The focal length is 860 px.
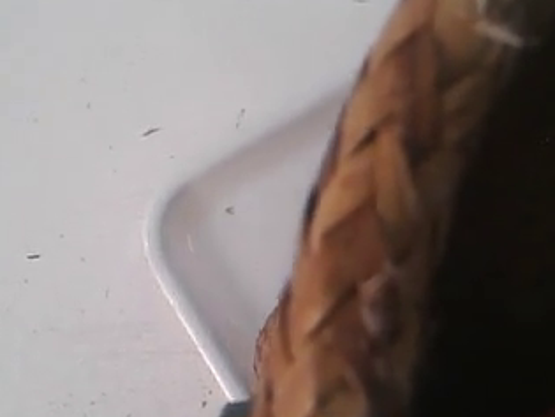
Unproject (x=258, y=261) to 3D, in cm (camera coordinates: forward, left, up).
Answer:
(34.4, 0.8, -2.1)

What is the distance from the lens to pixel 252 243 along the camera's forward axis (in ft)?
1.138

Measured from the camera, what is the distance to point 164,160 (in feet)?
1.169

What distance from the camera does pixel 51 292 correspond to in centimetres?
33.9

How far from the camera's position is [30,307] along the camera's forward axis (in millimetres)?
337

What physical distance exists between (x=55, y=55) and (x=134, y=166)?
0.193ft

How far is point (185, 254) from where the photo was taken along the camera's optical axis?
1.131ft

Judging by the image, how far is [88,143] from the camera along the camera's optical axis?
35.6cm

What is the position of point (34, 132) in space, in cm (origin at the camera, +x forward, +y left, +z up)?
(35.6, 9.9, 3.1)

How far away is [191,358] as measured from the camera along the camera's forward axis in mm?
336

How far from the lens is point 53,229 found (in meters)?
0.346

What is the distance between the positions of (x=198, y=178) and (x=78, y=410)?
4.02 inches

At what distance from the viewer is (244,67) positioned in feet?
1.219

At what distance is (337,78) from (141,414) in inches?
6.32

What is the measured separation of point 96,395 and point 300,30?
0.175m

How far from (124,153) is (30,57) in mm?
57

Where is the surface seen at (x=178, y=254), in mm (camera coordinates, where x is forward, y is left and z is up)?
(345, 39, -18)

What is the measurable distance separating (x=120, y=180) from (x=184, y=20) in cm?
7.6
